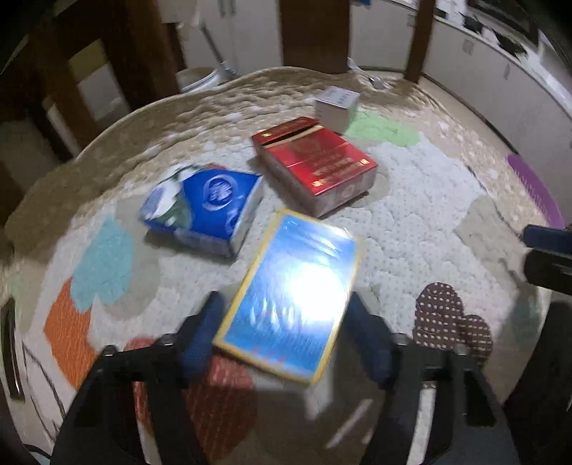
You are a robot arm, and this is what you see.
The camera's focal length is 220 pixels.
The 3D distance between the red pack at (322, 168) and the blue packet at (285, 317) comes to 9.5 centimetres.
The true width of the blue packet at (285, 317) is 5.3 centimetres.
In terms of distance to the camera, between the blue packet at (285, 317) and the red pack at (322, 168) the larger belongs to the red pack.
